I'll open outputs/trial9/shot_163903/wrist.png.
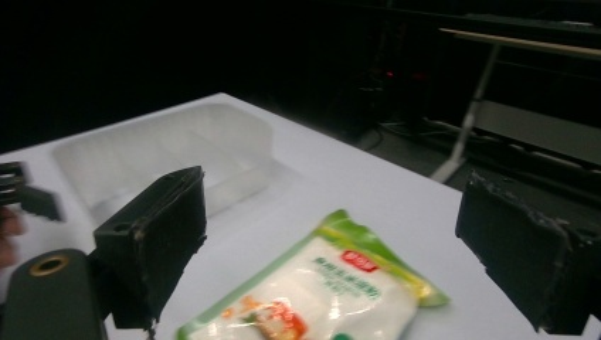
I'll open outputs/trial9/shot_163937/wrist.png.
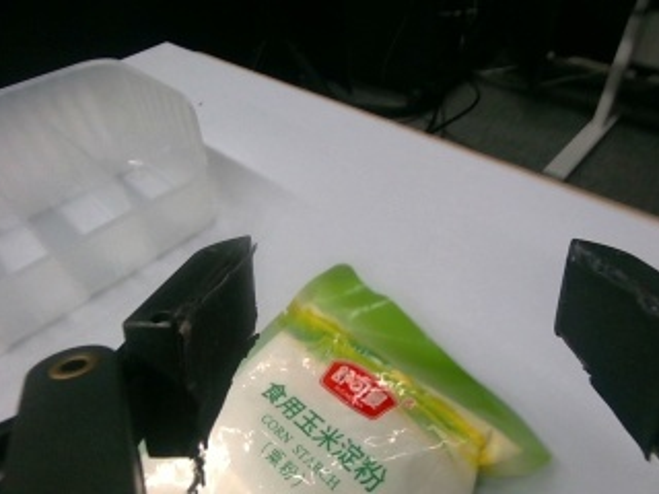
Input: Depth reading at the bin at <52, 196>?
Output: Estimated at 14.7 inches.
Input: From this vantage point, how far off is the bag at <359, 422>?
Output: It's 7.7 inches away.
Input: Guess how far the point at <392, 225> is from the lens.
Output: Somewhere near 13.0 inches.
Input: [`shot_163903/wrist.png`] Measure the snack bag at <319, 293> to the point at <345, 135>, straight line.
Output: 69.9 inches or so.
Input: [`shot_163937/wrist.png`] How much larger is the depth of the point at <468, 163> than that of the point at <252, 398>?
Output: 6.3 inches.
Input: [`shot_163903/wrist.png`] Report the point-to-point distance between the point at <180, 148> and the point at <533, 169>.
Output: Roughly 77.7 inches in a straight line.
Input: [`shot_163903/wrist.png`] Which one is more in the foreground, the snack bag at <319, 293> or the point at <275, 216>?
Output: It's the snack bag at <319, 293>.
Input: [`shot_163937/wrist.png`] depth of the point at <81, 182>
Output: 15.1 inches from the camera.
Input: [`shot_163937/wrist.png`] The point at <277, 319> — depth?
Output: Its depth is about 9.9 inches.
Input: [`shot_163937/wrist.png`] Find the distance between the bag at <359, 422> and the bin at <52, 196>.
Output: ~12.5 inches
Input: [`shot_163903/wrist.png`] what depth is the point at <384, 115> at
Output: I'd estimate 86.7 inches.
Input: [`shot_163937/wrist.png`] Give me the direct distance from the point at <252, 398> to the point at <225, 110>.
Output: Roughly 13.7 inches in a straight line.
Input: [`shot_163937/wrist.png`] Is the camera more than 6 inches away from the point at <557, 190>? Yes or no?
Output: yes
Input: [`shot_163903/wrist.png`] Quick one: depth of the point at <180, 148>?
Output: I'd say 18.1 inches.
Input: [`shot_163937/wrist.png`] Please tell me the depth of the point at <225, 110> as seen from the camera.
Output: Somewhere near 18.9 inches.
